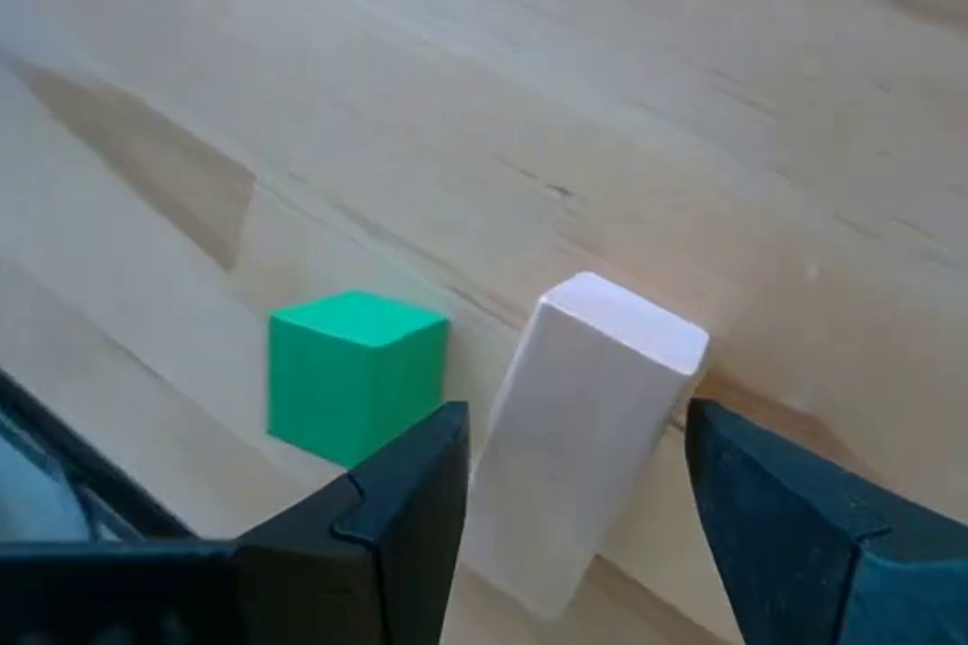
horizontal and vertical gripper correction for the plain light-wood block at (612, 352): 0.3 centimeters to the right, then 1.6 centimeters up.
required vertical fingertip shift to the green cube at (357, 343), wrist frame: 0.9 centimeters up.
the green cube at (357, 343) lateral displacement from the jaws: 4.6 centimeters to the left.
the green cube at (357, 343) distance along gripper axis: 1.6 centimeters.
